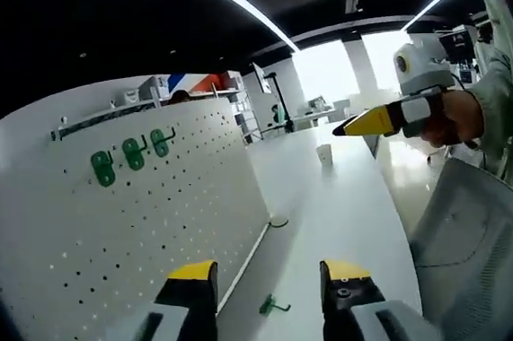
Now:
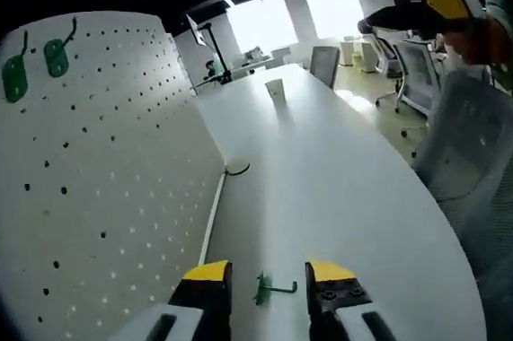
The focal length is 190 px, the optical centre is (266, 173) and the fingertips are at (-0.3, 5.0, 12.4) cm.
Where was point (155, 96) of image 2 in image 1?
[220, 155]
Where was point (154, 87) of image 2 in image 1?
[219, 150]
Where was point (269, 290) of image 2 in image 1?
[273, 306]
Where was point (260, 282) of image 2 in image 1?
[267, 299]
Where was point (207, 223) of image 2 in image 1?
[244, 261]
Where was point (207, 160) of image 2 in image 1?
[256, 213]
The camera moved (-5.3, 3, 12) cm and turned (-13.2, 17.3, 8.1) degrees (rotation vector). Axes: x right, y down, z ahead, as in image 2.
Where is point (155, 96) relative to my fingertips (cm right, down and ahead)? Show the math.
Same point in image 1: (220, 155)
Lens distortion: too large to triangulate
Estimated depth ≈ 21.7 cm
Right of the camera ≈ -15.5 cm
Down from the camera ≈ -10.7 cm
From the fingertips = (right, down, depth) - fingertips = (-15.5, -10.7, 21.7) - (-0.3, 5.0, 12.4) = (-15.2, -15.7, 9.3) cm
Between the fingers? no
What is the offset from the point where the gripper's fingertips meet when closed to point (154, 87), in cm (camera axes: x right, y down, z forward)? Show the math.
Same point in image 1: (219, 150)
Lens distortion: too large to triangulate
Estimated depth ≈ 21.4 cm
Right of the camera ≈ -15.9 cm
Down from the camera ≈ -12.1 cm
From the fingertips = (right, down, depth) - fingertips = (-15.9, -12.1, 21.4) - (-0.3, 5.0, 12.4) = (-15.6, -17.1, 9.0) cm
Between the fingers? no
